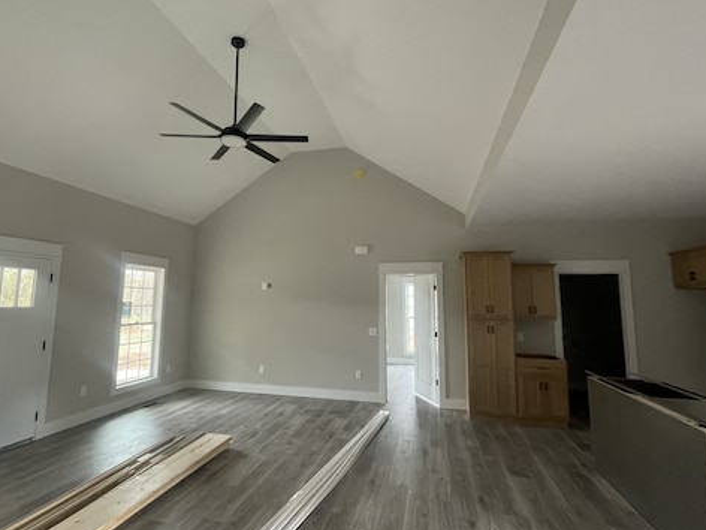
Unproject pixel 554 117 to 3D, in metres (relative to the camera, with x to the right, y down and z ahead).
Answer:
(1.25, -0.94, 2.43)

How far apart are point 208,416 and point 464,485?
3294 mm

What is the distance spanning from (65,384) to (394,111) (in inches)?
195

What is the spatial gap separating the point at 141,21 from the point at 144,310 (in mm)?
4246

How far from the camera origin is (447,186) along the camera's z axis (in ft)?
17.4

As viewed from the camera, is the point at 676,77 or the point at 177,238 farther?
the point at 177,238

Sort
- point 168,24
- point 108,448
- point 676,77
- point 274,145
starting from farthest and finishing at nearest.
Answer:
point 274,145
point 108,448
point 168,24
point 676,77

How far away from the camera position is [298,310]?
631 cm

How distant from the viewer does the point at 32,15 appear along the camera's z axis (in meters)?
2.55

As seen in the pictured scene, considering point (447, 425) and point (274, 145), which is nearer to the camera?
point (447, 425)

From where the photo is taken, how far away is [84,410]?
179 inches

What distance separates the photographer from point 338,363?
6.15 metres

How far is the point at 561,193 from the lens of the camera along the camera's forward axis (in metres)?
4.18

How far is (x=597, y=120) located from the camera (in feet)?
8.17

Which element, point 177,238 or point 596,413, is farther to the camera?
point 177,238

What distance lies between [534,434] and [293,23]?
5.17 metres

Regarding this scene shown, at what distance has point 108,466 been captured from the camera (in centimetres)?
340

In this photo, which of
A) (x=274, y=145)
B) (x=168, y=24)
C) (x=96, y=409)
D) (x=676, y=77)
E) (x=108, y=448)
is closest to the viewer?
(x=676, y=77)

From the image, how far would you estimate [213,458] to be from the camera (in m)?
3.68

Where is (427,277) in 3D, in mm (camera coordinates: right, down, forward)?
(1198, 188, 6426)

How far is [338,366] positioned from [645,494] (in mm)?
3939

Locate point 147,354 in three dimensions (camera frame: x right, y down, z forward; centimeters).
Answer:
(-335, 142, 581)

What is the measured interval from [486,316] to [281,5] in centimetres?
439
